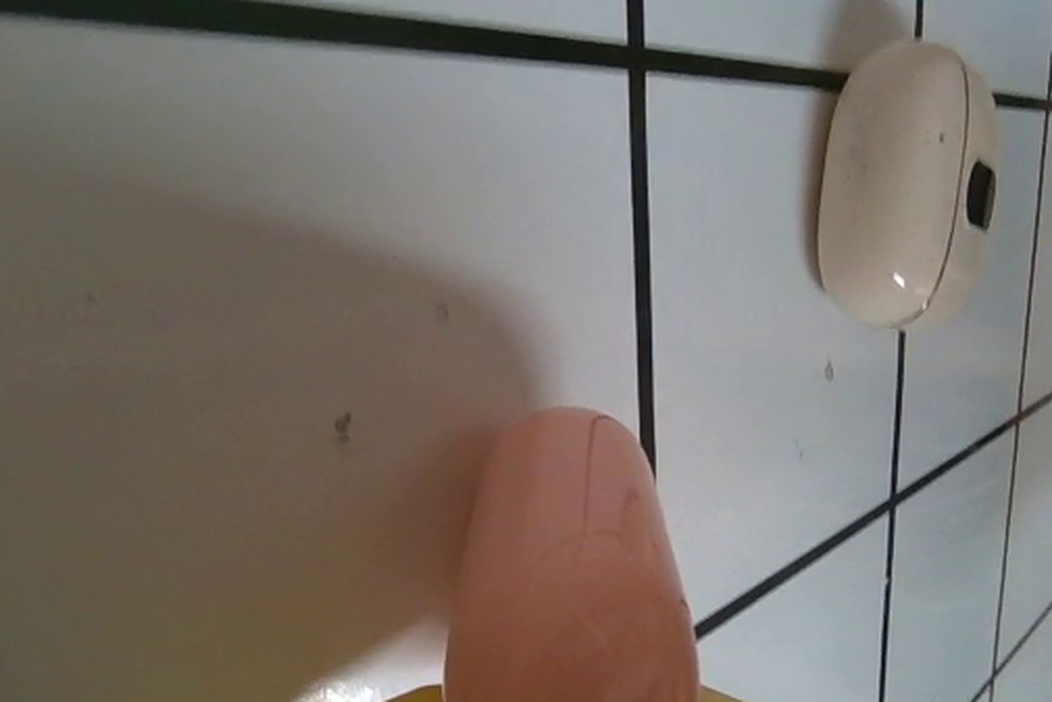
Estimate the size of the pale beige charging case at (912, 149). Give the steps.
Real span ≈ 5.1 cm
Edges: (888, 325), (928, 44)
Apparent span = √((928 - 888)² + (325 - 44)²) = 284 px
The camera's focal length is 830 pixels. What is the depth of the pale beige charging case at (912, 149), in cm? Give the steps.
Depth = focal length × real span / apparent span = 830 × 5.1 / 284 = 14.9 cm
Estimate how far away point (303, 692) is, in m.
0.098
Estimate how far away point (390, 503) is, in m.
0.103
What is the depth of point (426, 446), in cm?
10.5
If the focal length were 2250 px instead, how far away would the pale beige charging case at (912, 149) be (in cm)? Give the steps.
Depth = focal length × real span / apparent span = 2250 × 5.1 / 284 = 40.4 cm
